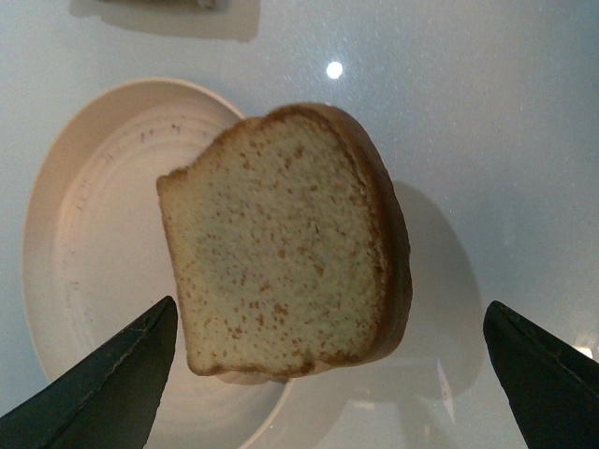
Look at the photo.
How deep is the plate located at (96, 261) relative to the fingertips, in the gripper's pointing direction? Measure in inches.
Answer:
5 inches
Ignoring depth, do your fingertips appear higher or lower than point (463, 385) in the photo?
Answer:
higher
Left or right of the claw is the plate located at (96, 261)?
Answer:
left
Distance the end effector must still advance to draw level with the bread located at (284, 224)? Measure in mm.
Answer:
50 millimetres
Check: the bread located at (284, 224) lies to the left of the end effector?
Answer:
yes
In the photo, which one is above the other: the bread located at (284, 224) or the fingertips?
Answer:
the bread located at (284, 224)
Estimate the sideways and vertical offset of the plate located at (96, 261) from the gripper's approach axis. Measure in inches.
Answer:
6 inches left / 3 inches down
